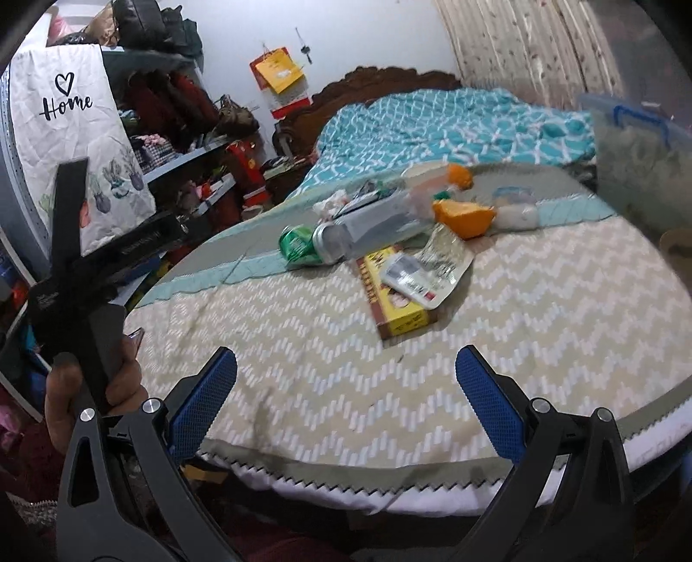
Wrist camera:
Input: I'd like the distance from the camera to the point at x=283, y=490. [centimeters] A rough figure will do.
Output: 16 centimeters
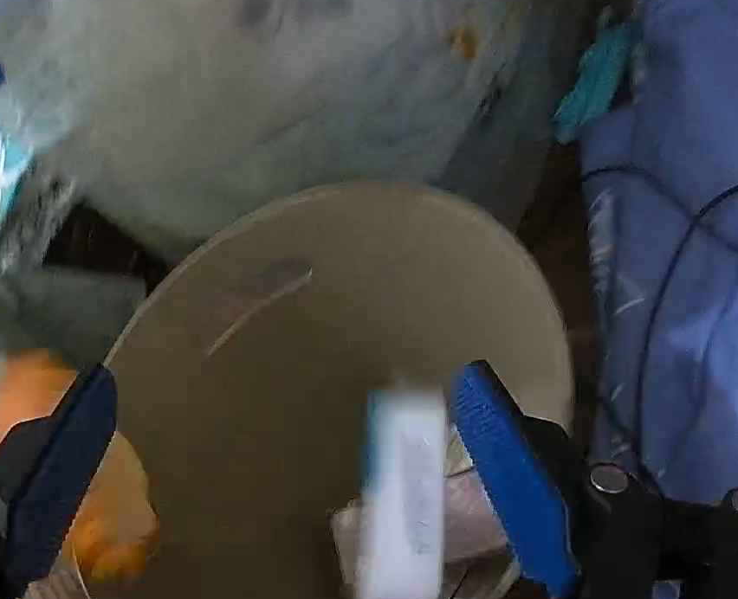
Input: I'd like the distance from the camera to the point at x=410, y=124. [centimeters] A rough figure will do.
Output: 26 centimeters
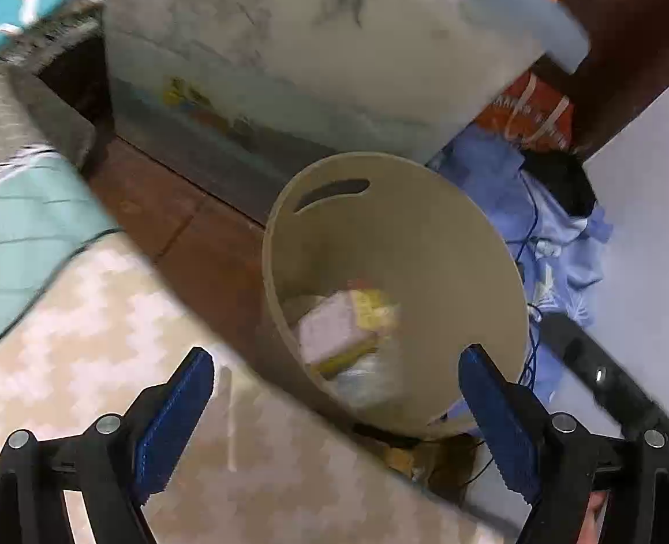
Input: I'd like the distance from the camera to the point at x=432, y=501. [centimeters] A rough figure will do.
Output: 14 centimeters
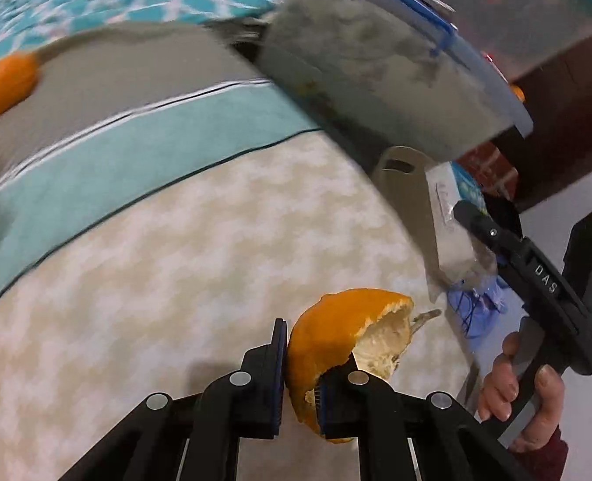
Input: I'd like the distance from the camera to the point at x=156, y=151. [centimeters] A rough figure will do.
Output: 16 centimeters
